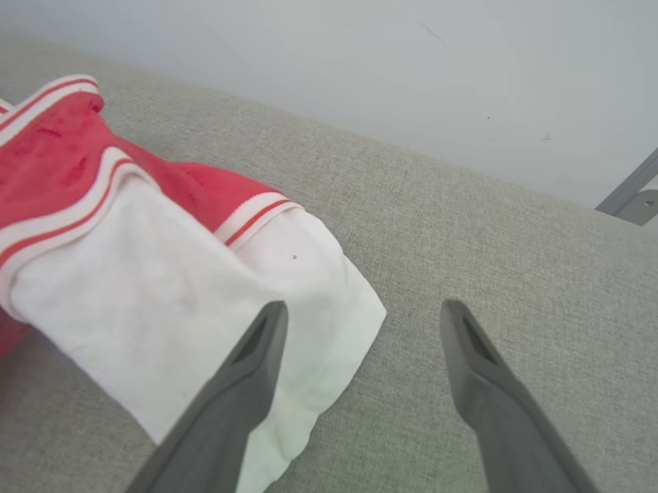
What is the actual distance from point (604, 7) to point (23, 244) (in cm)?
37.9

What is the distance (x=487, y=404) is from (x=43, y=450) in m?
0.187

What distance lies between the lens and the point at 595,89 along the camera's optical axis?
310 millimetres

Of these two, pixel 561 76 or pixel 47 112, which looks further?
pixel 561 76

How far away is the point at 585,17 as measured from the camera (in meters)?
0.268

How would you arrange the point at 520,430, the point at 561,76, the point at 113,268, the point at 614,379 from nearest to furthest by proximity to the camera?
the point at 520,430 → the point at 113,268 → the point at 614,379 → the point at 561,76

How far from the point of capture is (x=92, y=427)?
170mm

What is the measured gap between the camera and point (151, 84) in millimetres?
303

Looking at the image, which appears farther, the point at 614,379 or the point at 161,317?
the point at 614,379

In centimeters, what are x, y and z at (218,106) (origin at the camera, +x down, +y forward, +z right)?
(-10.8, 29.5, -8.5)

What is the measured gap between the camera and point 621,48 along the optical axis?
278 mm

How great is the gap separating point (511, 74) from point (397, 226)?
0.633ft

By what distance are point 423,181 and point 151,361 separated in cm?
20.7

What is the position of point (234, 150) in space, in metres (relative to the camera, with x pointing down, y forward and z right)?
(-0.068, 0.270, -0.067)

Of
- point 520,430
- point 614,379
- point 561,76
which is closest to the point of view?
point 520,430

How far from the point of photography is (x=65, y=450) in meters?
0.165

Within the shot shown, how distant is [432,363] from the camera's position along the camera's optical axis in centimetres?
20.2

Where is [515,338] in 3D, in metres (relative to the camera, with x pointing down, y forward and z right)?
(0.054, 0.216, 0.110)

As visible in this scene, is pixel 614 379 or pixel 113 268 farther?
pixel 614 379

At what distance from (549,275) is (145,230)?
9.39 inches

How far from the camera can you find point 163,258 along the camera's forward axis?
0.149 meters

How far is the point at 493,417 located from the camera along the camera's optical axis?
7.3 centimetres

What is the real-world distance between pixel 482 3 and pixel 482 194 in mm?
149
